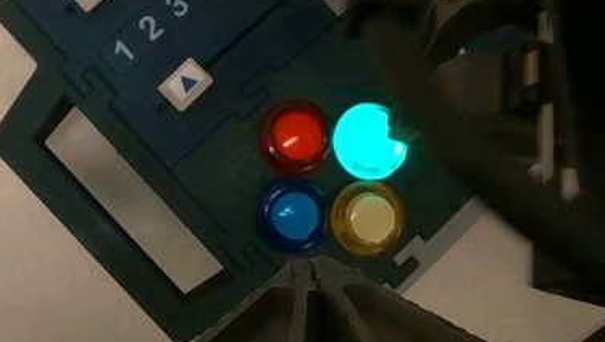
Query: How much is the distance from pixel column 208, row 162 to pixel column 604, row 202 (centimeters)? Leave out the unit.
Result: 17.7
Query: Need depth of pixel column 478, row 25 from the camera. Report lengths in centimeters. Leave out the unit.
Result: 21.7
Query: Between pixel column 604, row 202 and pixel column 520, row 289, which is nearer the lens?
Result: pixel column 604, row 202
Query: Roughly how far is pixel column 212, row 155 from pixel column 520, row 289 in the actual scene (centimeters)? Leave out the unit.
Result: 21.6
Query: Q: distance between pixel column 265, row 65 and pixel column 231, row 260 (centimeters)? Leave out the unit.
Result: 8.7
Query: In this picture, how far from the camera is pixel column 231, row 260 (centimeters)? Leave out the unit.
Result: 30.3
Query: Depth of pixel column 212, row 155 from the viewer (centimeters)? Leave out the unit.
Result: 30.2
